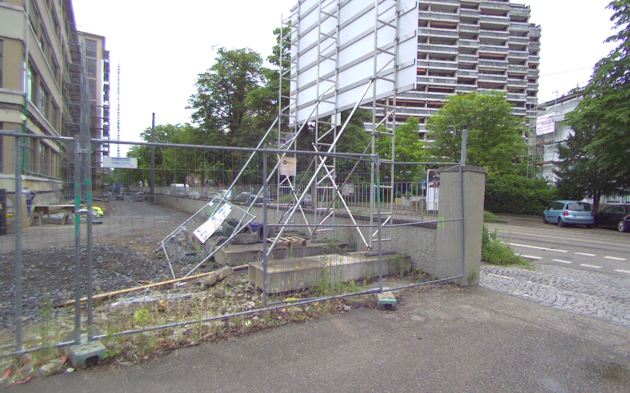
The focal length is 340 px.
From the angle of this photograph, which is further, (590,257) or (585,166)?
(585,166)

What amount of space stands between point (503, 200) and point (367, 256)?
28.7 m

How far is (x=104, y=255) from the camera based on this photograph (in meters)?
5.96

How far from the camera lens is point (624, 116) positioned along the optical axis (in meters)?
19.3

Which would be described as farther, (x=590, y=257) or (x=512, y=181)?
(x=512, y=181)

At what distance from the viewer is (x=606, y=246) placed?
36.5ft

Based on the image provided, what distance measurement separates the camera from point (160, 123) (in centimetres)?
5390

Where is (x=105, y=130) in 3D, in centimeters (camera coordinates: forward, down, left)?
(6995, -1302, 4258)

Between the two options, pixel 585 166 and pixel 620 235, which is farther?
pixel 585 166

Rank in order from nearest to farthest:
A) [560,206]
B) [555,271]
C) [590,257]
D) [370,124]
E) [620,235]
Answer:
[370,124] < [555,271] < [590,257] < [620,235] < [560,206]

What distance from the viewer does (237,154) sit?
26.7 metres

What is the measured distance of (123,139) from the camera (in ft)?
10.9

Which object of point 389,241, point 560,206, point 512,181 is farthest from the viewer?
point 512,181

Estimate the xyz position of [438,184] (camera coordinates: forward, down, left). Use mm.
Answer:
(5941, -199, -2159)

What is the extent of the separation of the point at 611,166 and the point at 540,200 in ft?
22.3

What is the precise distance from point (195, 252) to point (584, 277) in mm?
8242

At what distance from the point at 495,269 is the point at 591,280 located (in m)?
1.73

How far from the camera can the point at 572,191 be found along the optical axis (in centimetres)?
2587

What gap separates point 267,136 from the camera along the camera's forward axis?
81.7 ft

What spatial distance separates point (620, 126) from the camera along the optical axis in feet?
64.0

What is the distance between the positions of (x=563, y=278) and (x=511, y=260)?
2.07 metres

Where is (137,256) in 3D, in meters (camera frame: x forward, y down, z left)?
(6.81, 1.15, 3.55)

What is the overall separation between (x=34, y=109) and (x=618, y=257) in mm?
30145
